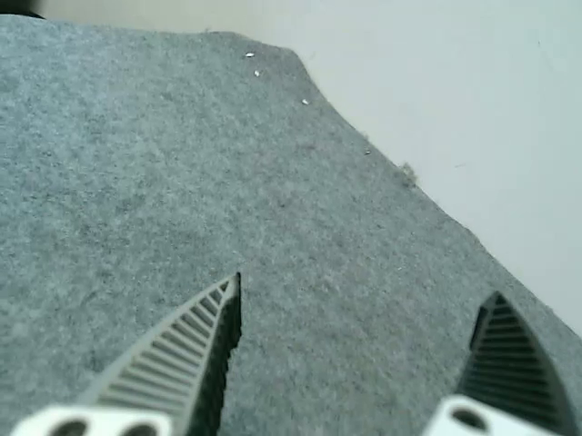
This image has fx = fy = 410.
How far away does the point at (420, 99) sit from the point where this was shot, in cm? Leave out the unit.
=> 46.6
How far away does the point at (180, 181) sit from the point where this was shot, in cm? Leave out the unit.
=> 27.2
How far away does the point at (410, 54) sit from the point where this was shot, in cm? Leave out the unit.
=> 45.8
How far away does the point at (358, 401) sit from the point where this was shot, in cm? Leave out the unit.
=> 21.8
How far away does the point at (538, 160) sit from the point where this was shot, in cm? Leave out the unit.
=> 41.5
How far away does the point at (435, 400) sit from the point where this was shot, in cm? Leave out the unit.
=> 24.3
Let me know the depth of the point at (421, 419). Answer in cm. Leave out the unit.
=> 23.1
